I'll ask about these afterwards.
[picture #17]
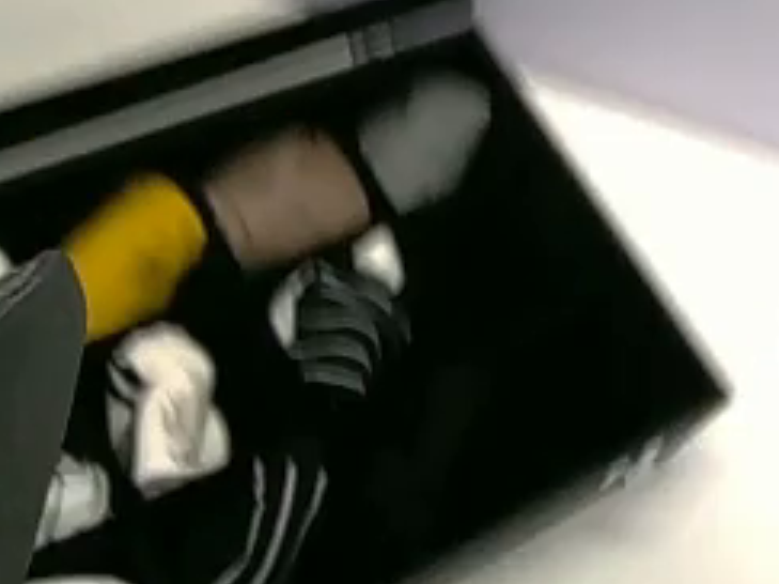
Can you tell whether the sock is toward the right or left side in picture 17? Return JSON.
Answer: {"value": "left"}
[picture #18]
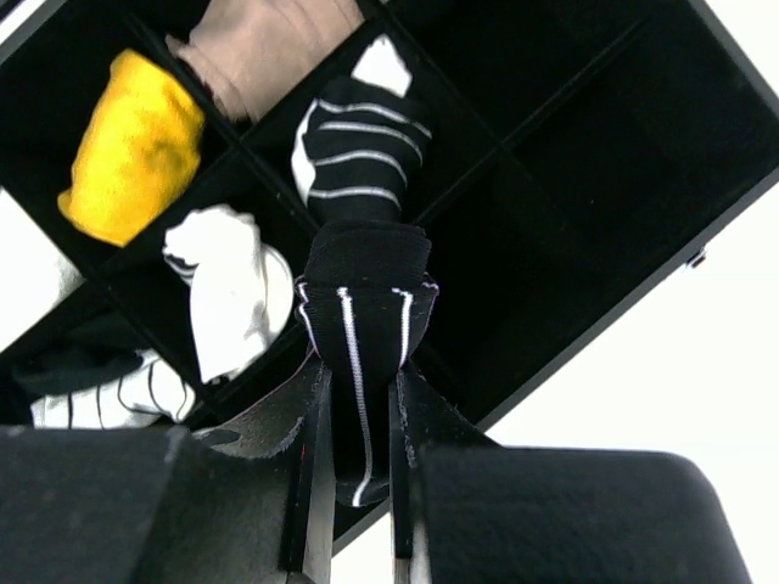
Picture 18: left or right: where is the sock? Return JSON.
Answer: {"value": "left"}
